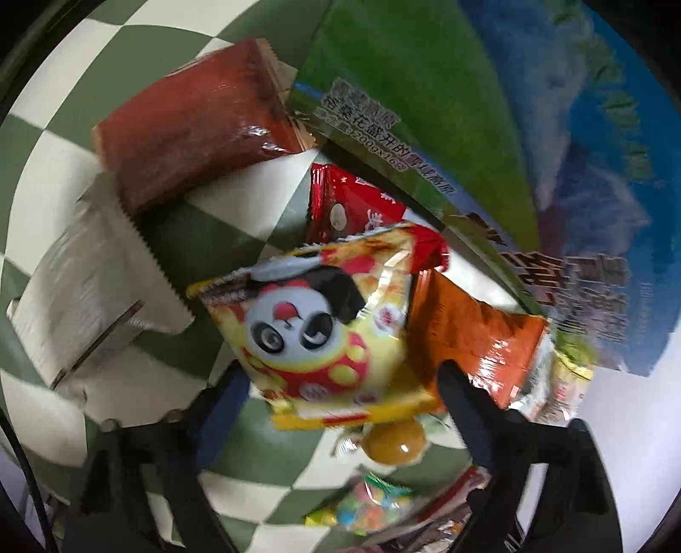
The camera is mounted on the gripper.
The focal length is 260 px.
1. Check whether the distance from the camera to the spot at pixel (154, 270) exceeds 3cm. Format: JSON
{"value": true}
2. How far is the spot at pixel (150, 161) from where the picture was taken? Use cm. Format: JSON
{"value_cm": 7}
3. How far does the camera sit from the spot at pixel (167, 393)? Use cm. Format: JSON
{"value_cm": 9}
